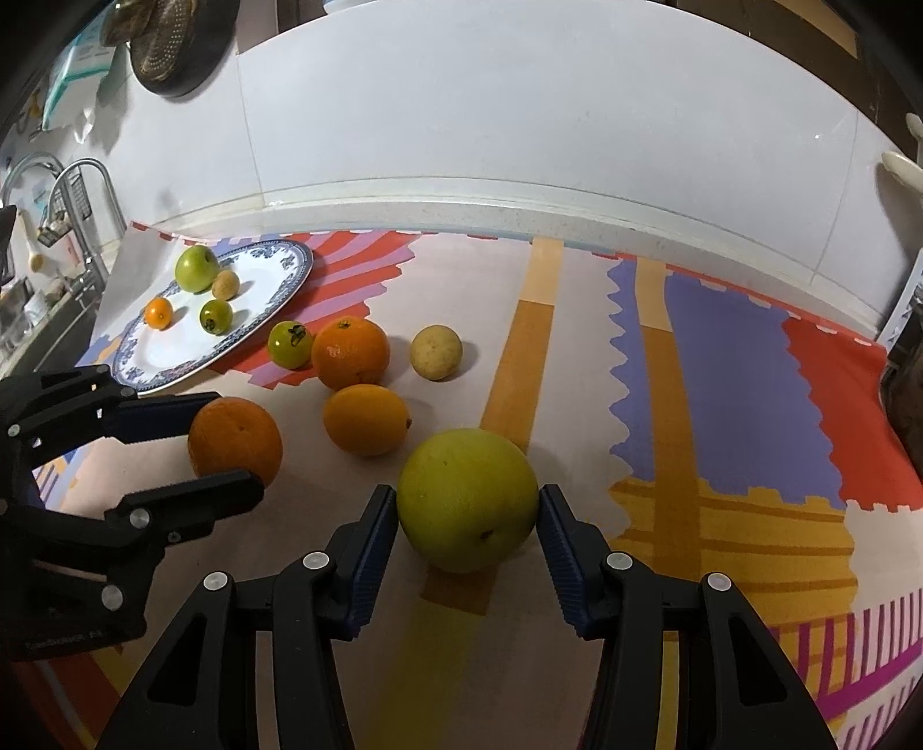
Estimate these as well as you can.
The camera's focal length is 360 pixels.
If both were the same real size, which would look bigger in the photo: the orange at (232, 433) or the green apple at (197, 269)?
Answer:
The orange
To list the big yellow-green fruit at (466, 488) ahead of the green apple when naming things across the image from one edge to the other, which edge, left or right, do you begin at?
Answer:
Right
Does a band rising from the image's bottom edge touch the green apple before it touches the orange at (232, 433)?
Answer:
No
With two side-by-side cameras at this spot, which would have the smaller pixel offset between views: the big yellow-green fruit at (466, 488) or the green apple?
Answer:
The green apple
